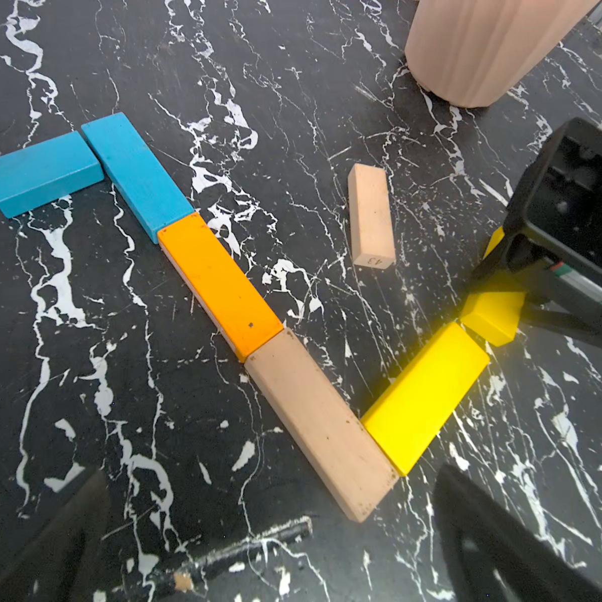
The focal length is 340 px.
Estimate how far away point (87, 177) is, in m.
0.21
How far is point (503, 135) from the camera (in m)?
0.33
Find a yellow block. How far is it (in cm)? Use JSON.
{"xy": [410, 412], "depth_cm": 17.8}
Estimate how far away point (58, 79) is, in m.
0.25
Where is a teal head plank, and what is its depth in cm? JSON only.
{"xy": [159, 205], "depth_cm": 20.4}
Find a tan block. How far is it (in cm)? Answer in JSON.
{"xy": [349, 462], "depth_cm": 16.4}
